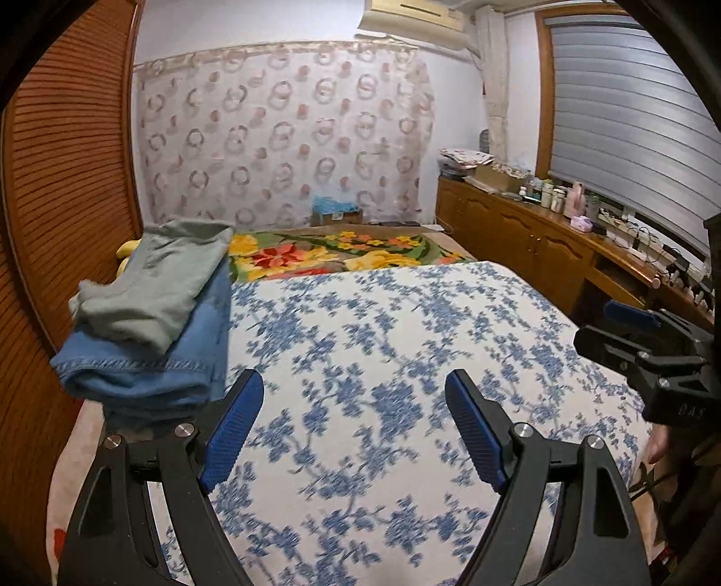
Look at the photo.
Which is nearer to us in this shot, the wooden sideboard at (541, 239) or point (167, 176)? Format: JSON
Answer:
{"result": "wooden sideboard at (541, 239)"}
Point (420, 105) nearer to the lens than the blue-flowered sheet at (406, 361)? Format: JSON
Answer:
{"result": false}
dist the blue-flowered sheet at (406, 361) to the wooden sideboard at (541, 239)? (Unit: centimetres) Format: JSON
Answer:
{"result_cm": 140.8}
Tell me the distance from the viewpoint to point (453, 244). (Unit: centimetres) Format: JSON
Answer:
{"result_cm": 135.7}
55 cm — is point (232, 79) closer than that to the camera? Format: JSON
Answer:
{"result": false}
